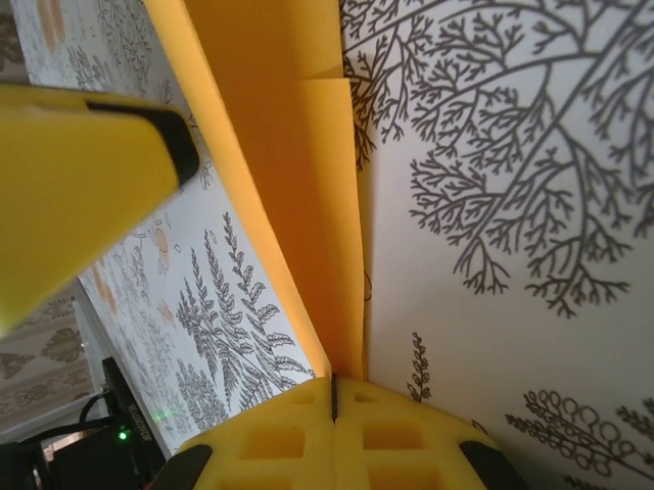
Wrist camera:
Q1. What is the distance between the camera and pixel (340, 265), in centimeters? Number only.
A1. 8.1

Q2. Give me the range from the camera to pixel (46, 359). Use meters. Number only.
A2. 0.602

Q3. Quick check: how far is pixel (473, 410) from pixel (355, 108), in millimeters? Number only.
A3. 56

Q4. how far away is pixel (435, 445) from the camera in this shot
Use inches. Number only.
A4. 2.5

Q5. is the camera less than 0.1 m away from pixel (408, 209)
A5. Yes.

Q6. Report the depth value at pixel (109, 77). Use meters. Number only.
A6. 0.178

